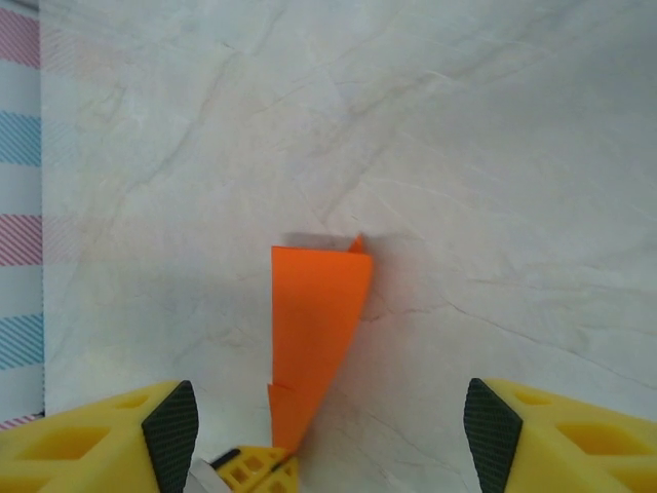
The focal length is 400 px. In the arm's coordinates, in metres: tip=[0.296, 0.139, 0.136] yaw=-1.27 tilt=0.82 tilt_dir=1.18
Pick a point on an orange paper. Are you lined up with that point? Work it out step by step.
Orange paper: at (320, 287)
Spot straight below the gripper: (500, 325)
Error right in the image ≈ -0.106 m
Error up in the image ≈ 0.015 m
Image right, in the arm's axes = (cos(yaw), sin(yaw)) = (cos(-1.27), sin(-1.27)) = (0.296, -0.955)
Image up, in the arm's axes = (-sin(yaw), cos(yaw)) = (0.955, 0.296)
Move = error right × image right + error up × image up = -0.106 × (0.296, -0.955) + 0.015 × (0.955, 0.296) = (-0.017, 0.106) m
New position = tip + move = (0.296, 0.139) + (-0.017, 0.106) = (0.279, 0.245) m
Distance to move = √((-0.017)² + 0.106²) = 0.107 m
Lined up (within 0.02 m)? 0.107 ≥ 0.02, so no
